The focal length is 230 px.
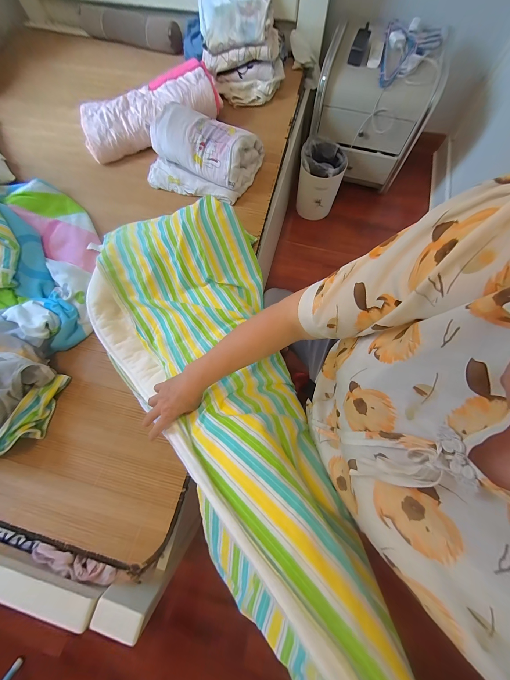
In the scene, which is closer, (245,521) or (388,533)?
(388,533)

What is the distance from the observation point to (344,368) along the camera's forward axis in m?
0.310

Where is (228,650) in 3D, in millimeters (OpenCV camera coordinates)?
(-92, 1071, 793)

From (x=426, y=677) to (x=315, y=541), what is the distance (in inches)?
5.85

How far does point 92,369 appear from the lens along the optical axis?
2.150 ft

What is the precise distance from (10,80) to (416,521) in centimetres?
207.1

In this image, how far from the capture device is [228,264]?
2.167 ft

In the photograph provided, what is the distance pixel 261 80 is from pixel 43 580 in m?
1.680

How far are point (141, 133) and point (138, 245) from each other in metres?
0.544

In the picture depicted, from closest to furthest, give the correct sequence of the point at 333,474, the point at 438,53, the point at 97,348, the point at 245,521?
the point at 245,521
the point at 333,474
the point at 97,348
the point at 438,53

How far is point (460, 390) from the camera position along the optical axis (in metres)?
0.193

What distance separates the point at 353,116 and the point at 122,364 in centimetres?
140.7

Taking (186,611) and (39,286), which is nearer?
(39,286)

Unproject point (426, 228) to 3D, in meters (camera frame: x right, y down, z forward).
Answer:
(0.149, -0.097, 0.200)

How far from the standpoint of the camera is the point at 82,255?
71.8 cm

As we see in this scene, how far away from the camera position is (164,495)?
555 millimetres

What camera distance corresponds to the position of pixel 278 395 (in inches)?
19.01

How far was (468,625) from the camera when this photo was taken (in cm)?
18.4

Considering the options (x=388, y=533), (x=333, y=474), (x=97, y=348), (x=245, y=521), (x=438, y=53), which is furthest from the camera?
(x=438, y=53)

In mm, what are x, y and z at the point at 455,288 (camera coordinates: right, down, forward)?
(158, -40, 181)

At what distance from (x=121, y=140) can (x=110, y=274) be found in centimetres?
58.5

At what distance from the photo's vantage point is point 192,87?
0.846 meters

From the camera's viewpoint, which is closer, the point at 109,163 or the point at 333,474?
the point at 333,474
